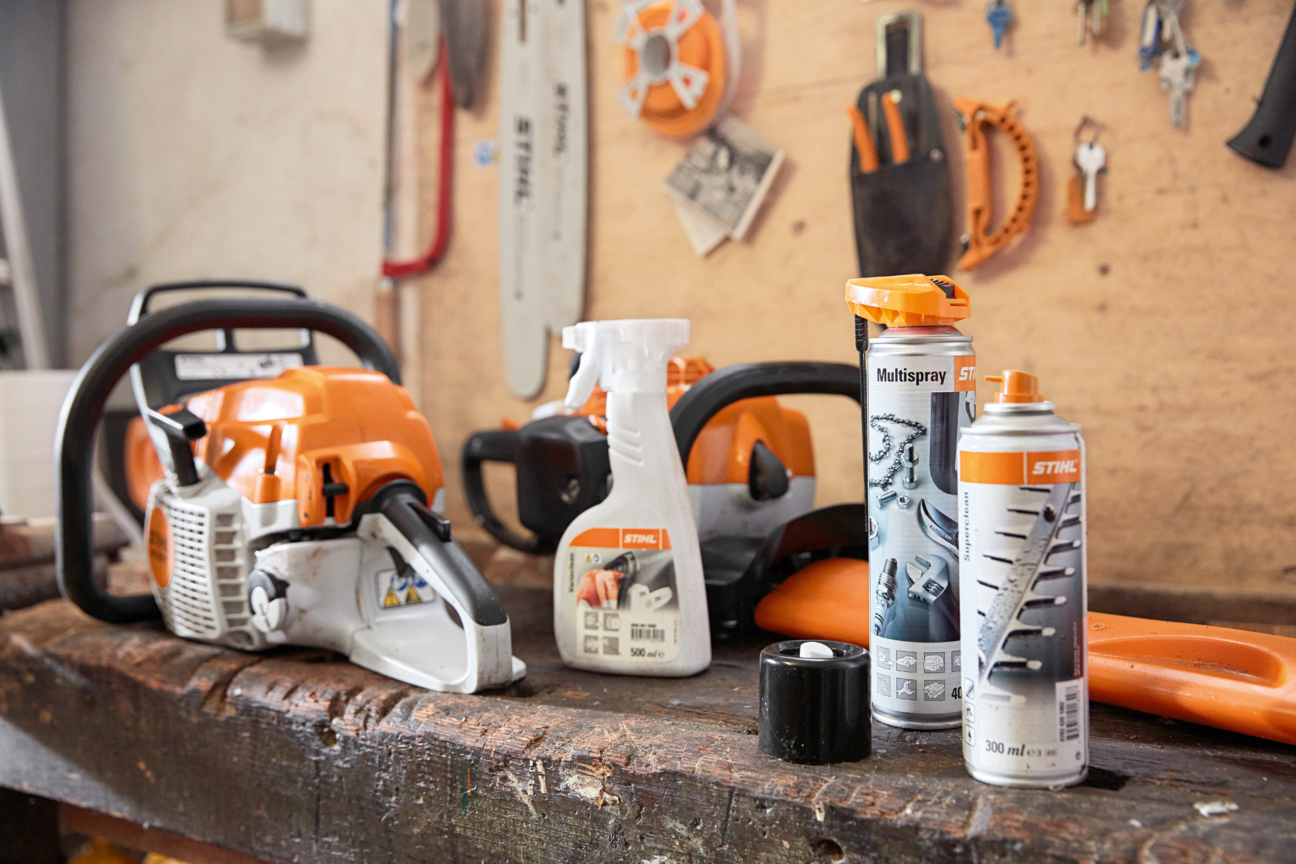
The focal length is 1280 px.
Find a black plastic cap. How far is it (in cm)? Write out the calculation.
Pixel: (815, 703)
Endpoints: (800, 639), (828, 763)
Size in pixels = sqrt((828 - 800)^2 + (763 - 639)^2) = 127 px
True size ≈ 6.7 cm
Depth = focal length * true size / size in pixels = 1280 * 6.7 / 127 = 67.5 cm
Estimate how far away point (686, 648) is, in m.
0.852
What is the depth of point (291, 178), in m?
1.763
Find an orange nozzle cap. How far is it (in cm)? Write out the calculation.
Pixel: (907, 300)
Endpoints: (846, 297), (968, 304)
Size in pixels = sqrt((968 - 846)^2 + (304 - 297)^2) = 122 px
True size ≈ 6.6 cm
Depth = focal length * true size / size in pixels = 1280 * 6.6 / 122 = 69.2 cm
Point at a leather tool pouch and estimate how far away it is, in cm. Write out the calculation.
Pixel: (902, 188)
Endpoints: (900, 273), (902, 74)
Size in pixels = sqrt((902 - 900)^2 + (273 - 74)^2) = 199 px
True size ≈ 19.4 cm
Depth = focal length * true size / size in pixels = 1280 * 19.4 / 199 = 124.8 cm
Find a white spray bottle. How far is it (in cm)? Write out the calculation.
Pixel: (636, 518)
Endpoints: (629, 321), (634, 673)
Size in pixels = sqrt((634 - 629)^2 + (673 - 321)^2) = 352 px
True size ≈ 23.4 cm
Depth = focal length * true size / size in pixels = 1280 * 23.4 / 352 = 85.1 cm
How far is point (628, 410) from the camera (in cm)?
84.9
